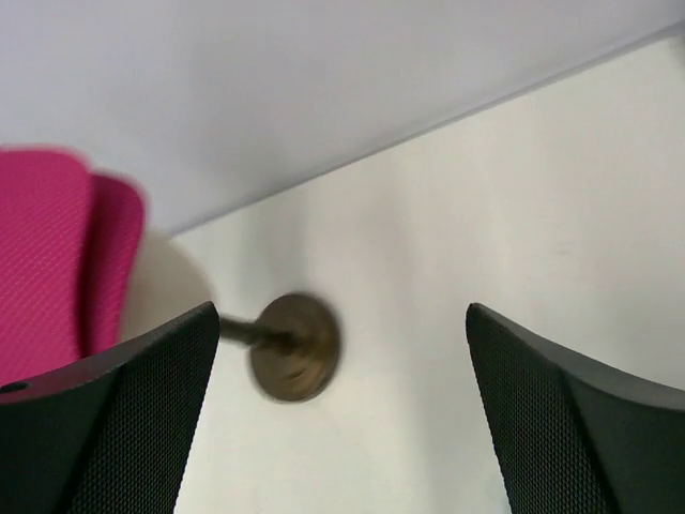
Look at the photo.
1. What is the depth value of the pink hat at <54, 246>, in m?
Around 0.223 meters.
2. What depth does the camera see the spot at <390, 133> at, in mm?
Maybe 623 millimeters.
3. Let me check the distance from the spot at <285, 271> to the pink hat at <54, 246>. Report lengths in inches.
About 17.5 inches, straight-line.
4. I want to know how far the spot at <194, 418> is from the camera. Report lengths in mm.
Depth: 124 millimeters.
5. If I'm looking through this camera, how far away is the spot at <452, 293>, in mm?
That's 510 millimeters.
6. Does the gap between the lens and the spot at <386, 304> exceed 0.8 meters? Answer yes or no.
No.
